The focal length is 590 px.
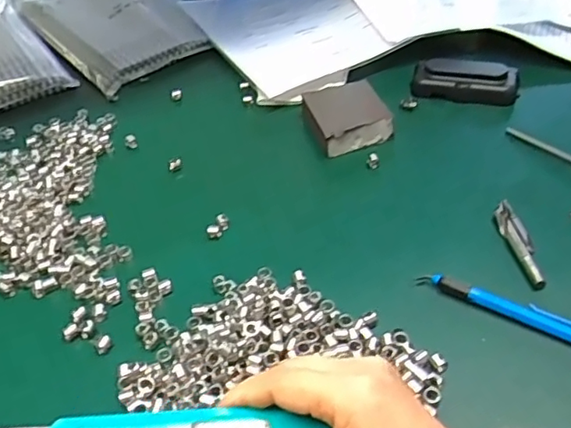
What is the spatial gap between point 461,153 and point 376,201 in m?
0.112

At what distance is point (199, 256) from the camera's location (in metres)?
0.483

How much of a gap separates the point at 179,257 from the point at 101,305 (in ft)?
0.236

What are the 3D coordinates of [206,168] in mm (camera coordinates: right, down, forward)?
(-74, -43, 563)

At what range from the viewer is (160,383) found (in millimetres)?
377

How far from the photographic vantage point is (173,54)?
712mm

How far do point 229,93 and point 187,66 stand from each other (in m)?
0.080

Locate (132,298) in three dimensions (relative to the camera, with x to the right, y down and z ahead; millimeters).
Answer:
(-111, 62, 440)

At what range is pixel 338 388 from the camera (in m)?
0.258

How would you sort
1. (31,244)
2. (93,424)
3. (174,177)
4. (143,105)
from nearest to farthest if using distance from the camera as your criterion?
(93,424) < (31,244) < (174,177) < (143,105)

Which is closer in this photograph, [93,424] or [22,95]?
[93,424]

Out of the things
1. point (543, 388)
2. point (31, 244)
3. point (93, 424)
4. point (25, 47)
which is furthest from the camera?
point (25, 47)

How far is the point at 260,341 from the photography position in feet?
1.297

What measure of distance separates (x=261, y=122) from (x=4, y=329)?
0.985 ft

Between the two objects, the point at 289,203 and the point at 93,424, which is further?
the point at 289,203

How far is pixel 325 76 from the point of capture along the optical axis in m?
0.609

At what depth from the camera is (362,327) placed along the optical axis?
39.6 centimetres

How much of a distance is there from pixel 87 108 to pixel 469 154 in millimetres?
408

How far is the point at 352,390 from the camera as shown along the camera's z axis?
25.6 centimetres

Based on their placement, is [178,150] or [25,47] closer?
[178,150]

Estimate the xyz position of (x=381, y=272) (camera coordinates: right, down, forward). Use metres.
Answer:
(0.074, 0.045, 0.452)

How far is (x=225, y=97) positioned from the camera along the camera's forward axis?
65.0 centimetres

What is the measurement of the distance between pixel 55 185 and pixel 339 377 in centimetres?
37.5
